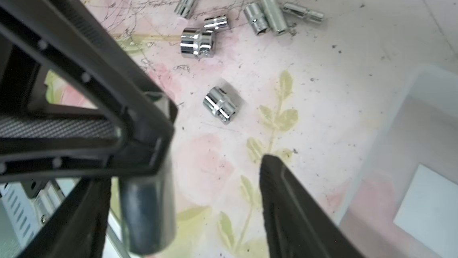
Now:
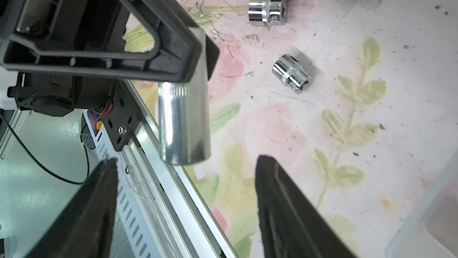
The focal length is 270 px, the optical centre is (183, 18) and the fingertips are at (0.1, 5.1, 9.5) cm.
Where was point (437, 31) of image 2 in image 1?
[334, 67]
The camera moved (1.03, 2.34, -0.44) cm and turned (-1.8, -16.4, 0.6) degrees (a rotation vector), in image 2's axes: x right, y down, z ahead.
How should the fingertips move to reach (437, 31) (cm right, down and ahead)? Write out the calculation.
Same point in image 1: (334, 67)
Lens distortion: small, but non-square pixels can throw off triangulation
Depth: about 20.2 cm
Right of the camera = (x - centre x) * depth / focal length = (437 - 183) * 20.2 / 270 = 19.0 cm
Down from the camera = (y - centre y) * depth / focal length = (31 - 18) * 20.2 / 270 = 1.0 cm
From the fingertips = (right, down, depth) - fingertips = (19.0, 1.0, 20.2) - (0.1, 5.1, 9.5) = (18.9, -4.1, 10.7) cm
Between the fingers? no
